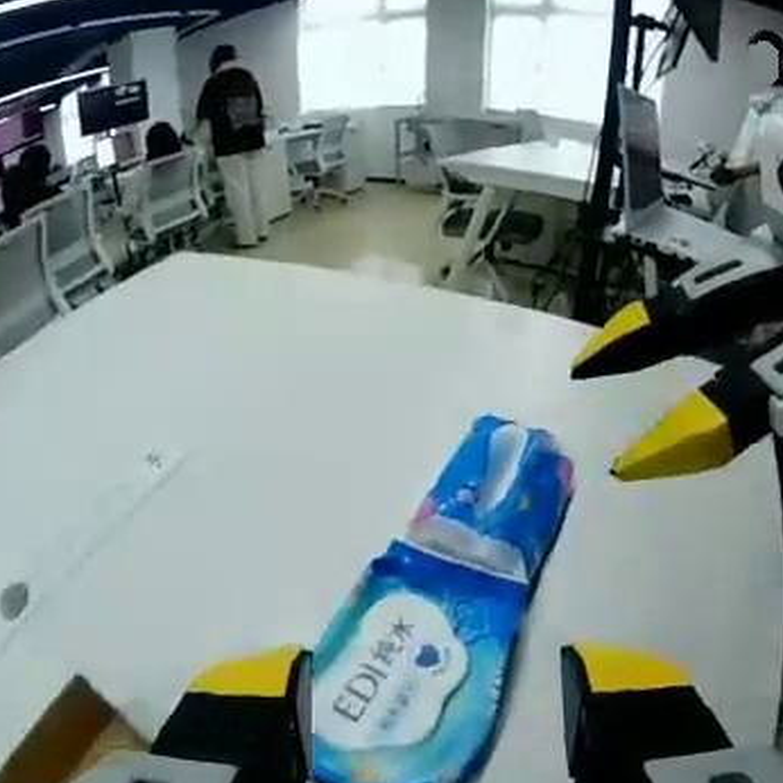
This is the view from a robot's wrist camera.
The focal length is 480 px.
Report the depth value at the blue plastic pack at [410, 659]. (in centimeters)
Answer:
25.9 cm
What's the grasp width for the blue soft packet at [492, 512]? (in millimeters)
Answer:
100 mm
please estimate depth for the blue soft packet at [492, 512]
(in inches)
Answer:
12.8 in
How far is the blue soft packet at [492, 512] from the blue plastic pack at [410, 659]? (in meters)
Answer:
0.115 m
